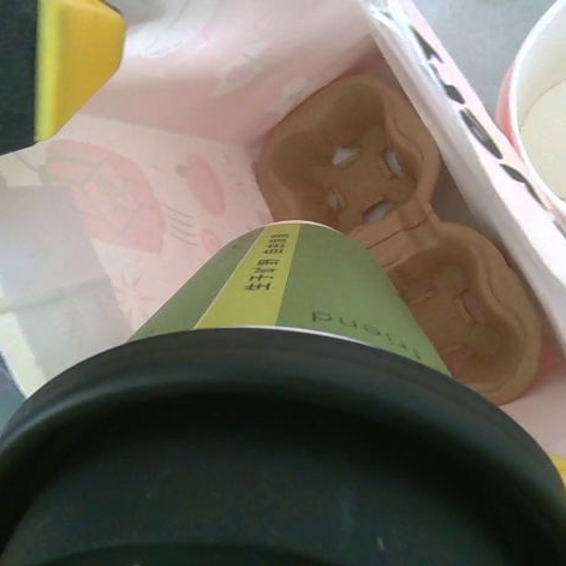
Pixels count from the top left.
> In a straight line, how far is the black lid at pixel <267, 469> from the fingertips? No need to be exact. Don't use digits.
Four centimetres
